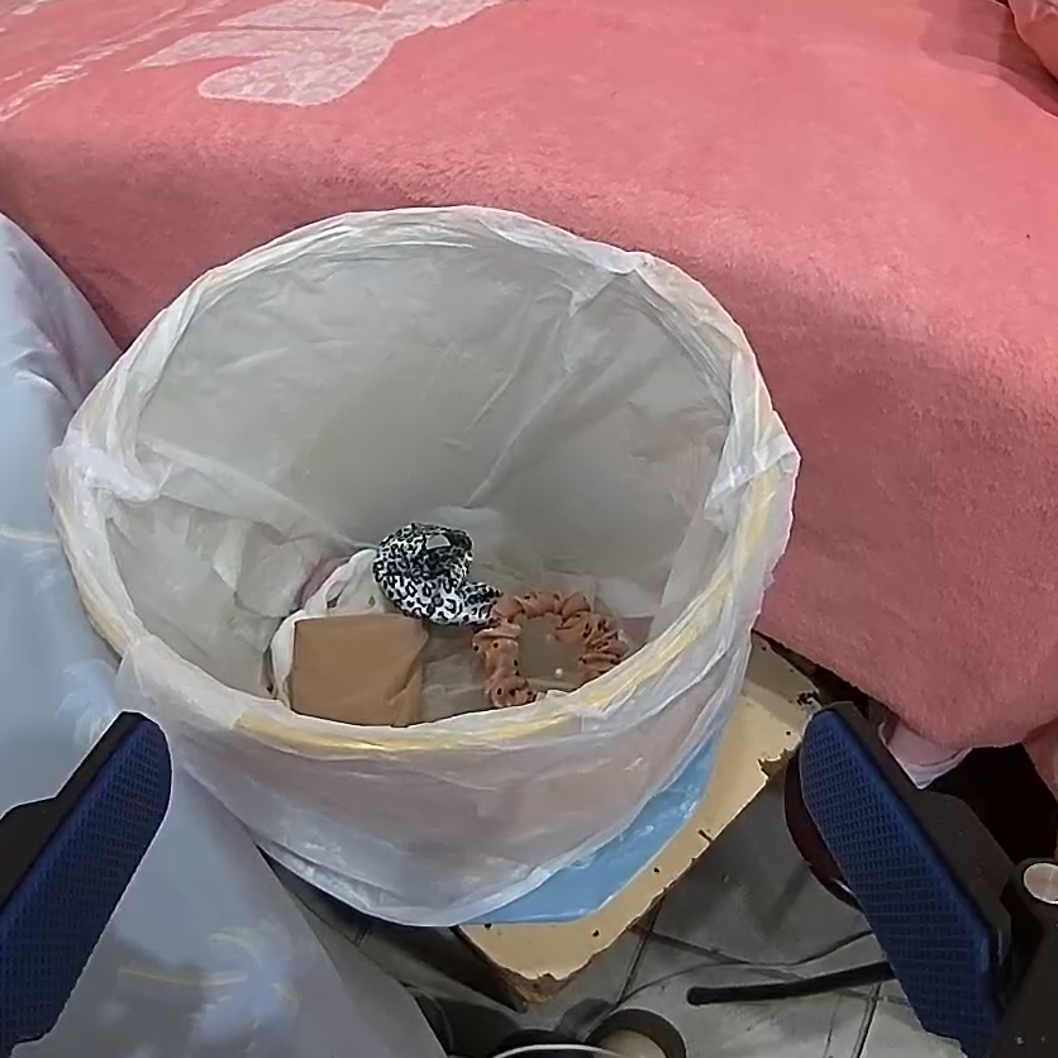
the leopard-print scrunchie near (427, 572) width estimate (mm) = 48
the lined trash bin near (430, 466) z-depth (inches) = 16.6
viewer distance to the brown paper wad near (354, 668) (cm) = 36.6
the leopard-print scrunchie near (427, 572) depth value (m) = 0.405
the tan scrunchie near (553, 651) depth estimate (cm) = 37.2
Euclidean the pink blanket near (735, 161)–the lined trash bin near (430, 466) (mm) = 221
